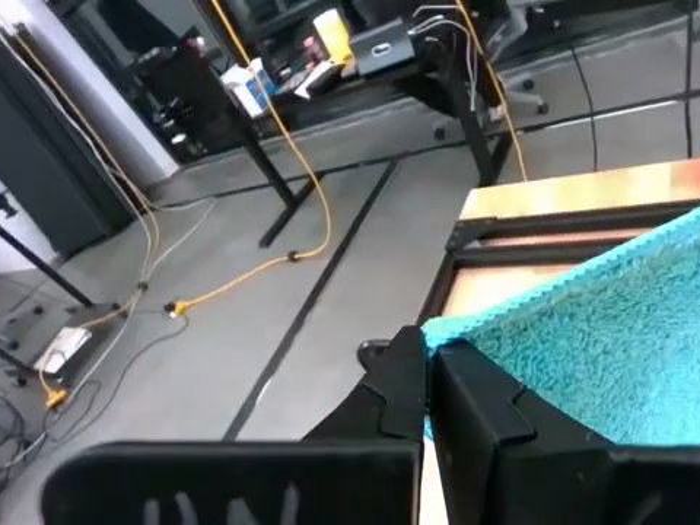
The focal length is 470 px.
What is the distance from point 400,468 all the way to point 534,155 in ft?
8.339

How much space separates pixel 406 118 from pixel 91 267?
2906 mm

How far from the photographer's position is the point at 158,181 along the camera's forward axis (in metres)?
4.843

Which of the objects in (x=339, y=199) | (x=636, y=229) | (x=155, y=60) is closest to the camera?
(x=636, y=229)

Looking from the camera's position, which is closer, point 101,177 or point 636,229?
point 636,229

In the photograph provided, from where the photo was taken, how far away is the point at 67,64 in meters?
4.184

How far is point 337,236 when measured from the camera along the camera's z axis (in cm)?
262.2

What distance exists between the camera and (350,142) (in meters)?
3.535

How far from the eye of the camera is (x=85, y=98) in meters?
4.264

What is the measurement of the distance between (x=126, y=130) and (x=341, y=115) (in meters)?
2.116

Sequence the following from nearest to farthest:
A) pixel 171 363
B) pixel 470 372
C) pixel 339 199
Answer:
pixel 470 372 < pixel 171 363 < pixel 339 199

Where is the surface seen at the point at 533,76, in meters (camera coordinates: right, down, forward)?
(1.179, -1.198, 2.955)

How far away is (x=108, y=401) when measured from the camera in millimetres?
2503

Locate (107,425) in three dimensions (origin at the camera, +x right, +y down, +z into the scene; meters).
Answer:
(-1.165, 0.785, 2.355)

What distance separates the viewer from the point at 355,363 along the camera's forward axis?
6.004 feet

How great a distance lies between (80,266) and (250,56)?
3.014m

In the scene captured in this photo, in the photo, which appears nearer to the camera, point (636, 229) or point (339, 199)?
point (636, 229)

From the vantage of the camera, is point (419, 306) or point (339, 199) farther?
point (339, 199)

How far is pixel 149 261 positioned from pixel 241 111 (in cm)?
189.3

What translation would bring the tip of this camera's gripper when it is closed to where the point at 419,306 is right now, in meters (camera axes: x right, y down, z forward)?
(0.263, 0.159, 1.783)

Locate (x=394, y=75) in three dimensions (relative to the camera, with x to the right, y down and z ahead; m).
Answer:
(0.168, -0.698, 1.754)

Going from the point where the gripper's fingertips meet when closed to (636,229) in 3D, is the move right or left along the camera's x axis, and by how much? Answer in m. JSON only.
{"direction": "right", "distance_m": 0.310}

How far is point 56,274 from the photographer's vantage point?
3165mm

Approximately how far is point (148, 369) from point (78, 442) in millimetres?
443

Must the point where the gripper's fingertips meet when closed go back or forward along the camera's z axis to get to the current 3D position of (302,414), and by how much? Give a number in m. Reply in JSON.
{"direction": "forward", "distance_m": 1.662}

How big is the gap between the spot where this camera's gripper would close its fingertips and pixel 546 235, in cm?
52.2

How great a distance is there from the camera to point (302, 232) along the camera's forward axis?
9.391ft
